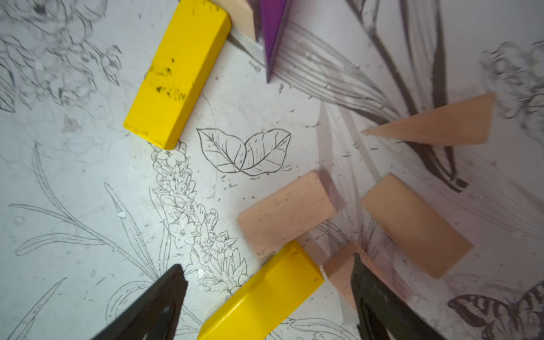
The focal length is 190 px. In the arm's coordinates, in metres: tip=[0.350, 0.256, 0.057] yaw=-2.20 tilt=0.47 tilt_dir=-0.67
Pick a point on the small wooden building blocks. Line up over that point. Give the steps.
Small wooden building blocks: pixel (285, 212)
Going straight down, the gripper lands at: (267, 249)
Offset right in the picture: about 0.011 m
Offset up in the picture: about 0.023 m
Picture right, in the arm's axes = (cos(yaw), sin(yaw)) = (cos(-2.20), sin(-2.20)) = (-0.589, -0.808)
Picture up, in the arm's axes = (-sin(yaw), cos(yaw)) = (0.808, -0.589)
Move = offset right * picture right + offset up * picture up = 0.011 * (-0.589, -0.808) + 0.023 * (0.808, -0.589) = (0.012, -0.022) m
Target = tip + move = (0.350, 0.256) + (0.012, -0.022) = (0.362, 0.234) m
Length of the move = sqrt(0.012^2 + (-0.022)^2) = 0.025 m
Lined up to begin with (within 0.02 m)? 0.025 >= 0.02, so no
